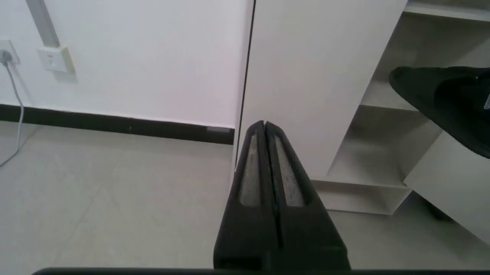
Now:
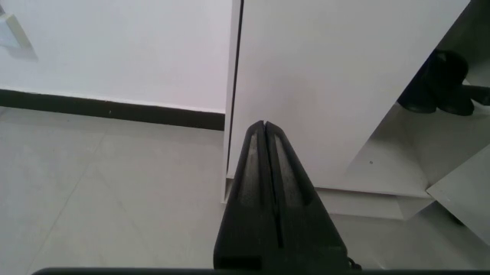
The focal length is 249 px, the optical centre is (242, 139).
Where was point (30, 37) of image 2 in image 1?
[74, 65]
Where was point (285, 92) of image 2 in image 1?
[284, 90]
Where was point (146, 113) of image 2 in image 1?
[162, 128]
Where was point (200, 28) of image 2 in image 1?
[213, 56]
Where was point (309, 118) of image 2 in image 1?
[302, 112]
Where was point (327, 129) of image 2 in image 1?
[315, 121]
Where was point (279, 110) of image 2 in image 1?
[279, 105]
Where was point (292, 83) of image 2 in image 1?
[288, 83]
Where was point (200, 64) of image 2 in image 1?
[211, 85]
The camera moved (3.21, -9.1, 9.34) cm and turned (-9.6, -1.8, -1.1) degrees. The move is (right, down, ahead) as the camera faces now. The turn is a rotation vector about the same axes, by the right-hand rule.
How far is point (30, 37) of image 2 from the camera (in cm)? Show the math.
Match in image 1: (74, 65)
Lens distortion: small
Corrected for the turn = (74, 65) rotated by (9.6, 1.8, 1.1) degrees = (76, 16)
Parallax in x = 76 - 30 = 46 px
Pixels from centre = 76 - 242 = -166 px
Depth = (focal length · move right - pixels from centre · move ahead) / parallax = (249 · 3.21 - (-166) · 9.34) / 46 = (799.29 - (-1550.44)) / 46 = 2349.73 / 46 = 51.1 cm
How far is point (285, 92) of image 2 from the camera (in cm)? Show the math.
Match in image 1: (284, 90)
Lens distortion: small
Corrected for the turn = (284, 90) rotated by (9.6, 1.8, 1.1) degrees = (296, 45)
Parallax in y = 45 - 92 = -47 px
Pixels from centre = 45 - 139 = -94 px
Depth = (focal length · move down - pixels from centre · move ahead) / parallax = (249 · (-9.1) - (-94) · 9.34) / (-47) = (-2265.9 - (-877.96)) / (-47) = -1387.94 / (-47) = 29.5 cm
